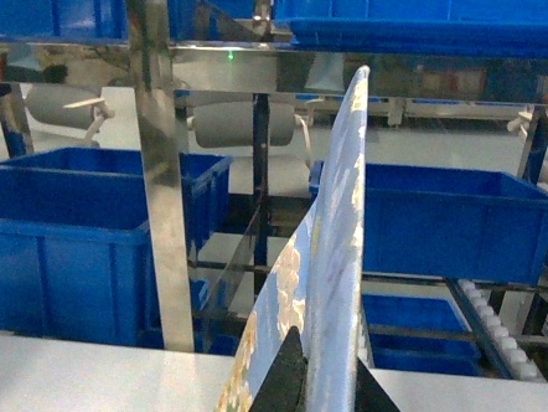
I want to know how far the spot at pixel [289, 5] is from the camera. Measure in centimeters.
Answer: Estimated at 41.6 cm.
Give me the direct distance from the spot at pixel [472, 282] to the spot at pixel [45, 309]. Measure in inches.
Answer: 29.9 in or so.
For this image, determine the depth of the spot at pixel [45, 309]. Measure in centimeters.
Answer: It's about 66.2 cm away.
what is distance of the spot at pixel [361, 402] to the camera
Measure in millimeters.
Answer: The depth is 75 mm.
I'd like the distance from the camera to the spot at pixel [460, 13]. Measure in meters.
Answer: It's 0.398 m away.
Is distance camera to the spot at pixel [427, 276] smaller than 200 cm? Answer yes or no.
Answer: Yes.
